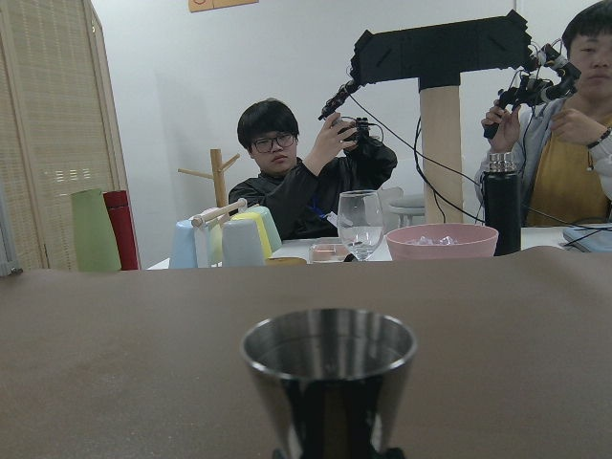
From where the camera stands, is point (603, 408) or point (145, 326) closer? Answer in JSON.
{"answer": "point (603, 408)"}

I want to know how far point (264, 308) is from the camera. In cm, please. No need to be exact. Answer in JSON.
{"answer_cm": 49}

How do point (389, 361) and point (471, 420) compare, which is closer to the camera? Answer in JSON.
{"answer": "point (389, 361)"}

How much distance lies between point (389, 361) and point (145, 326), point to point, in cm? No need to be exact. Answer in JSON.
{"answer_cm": 39}

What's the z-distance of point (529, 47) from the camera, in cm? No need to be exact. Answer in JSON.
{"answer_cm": 110}

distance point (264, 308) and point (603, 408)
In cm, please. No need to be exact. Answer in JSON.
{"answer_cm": 32}

